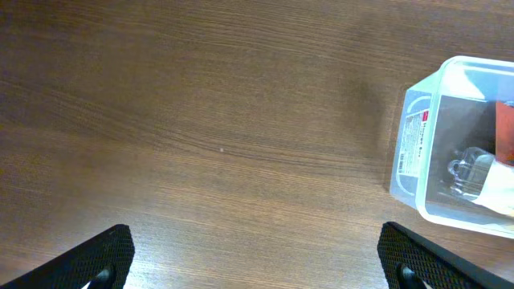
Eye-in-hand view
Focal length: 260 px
The off-center distance of the white label @ (416, 120) from the gripper centerline is 192 millimeters right.
The off-center distance of the container @ (445, 144) from the gripper centerline is 272 millimeters right.
The forward offset of the container @ (445, 144) from the gripper's fingertips along the gripper's axis is 267 millimeters.
In the gripper's forward direction, the gap from the tips to the white label @ (416, 120) measures 225 millimeters.
